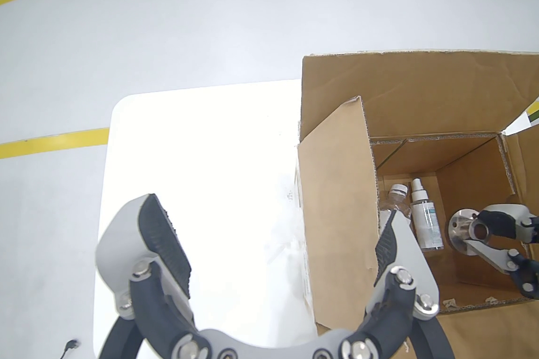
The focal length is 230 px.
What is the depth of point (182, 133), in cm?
49.6
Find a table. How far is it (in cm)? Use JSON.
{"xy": [197, 147], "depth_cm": 48.9}
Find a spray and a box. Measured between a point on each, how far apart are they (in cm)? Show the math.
Spray: at (424, 217), depth ≈ 41.0 cm
Box: at (337, 195), depth ≈ 23.2 cm
Offset in the image plane ≈ 21.4 cm
Depth offset = 41.0 - 23.2 = 17.8 cm
Distance = √(offset in the image plane² + depth offset²) = √(21.4² + 17.8²) = 27.8 cm
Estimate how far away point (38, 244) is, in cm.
105.9
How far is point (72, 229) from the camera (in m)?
1.078
